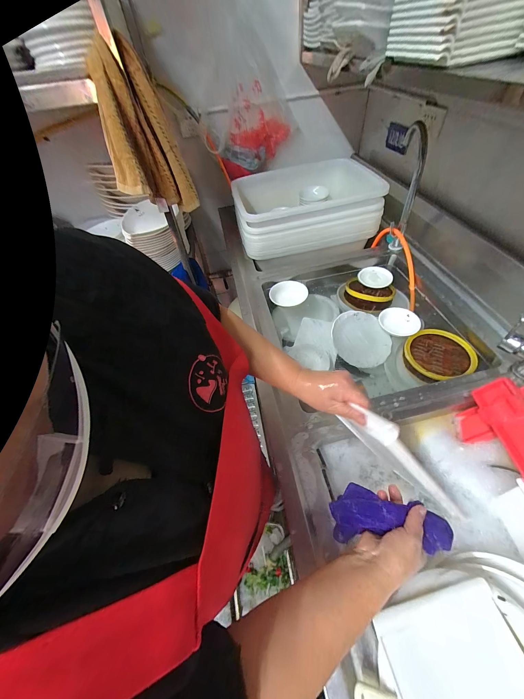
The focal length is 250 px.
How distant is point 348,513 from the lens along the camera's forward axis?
1.243 feet

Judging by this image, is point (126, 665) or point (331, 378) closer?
point (126, 665)

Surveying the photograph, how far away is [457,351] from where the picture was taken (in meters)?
0.667

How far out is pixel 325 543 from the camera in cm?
43.0

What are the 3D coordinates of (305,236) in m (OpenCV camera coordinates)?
(0.158, -0.411, 0.906)

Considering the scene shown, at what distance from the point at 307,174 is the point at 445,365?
3.003ft

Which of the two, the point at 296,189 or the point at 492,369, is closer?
the point at 492,369

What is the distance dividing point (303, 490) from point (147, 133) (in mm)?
923

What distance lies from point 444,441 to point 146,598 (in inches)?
24.49

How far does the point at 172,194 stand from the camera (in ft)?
2.401

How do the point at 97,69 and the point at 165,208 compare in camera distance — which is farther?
the point at 165,208

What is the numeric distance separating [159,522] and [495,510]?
596 millimetres

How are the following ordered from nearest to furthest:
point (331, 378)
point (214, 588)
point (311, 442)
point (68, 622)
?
point (68, 622), point (214, 588), point (331, 378), point (311, 442)

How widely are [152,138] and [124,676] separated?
0.920 m

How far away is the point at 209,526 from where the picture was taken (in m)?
0.221

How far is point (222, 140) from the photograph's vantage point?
1048 mm

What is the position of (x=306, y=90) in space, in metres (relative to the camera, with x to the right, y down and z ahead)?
(0.177, -1.031, 0.990)

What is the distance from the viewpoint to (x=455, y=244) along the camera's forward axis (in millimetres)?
801

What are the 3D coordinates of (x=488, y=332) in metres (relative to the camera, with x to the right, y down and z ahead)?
(0.600, -0.046, 0.658)

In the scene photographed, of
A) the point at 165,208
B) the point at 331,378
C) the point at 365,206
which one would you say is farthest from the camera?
the point at 365,206

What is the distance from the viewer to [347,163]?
101.5 centimetres

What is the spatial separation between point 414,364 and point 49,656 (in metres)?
0.755

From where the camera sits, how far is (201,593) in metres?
0.191
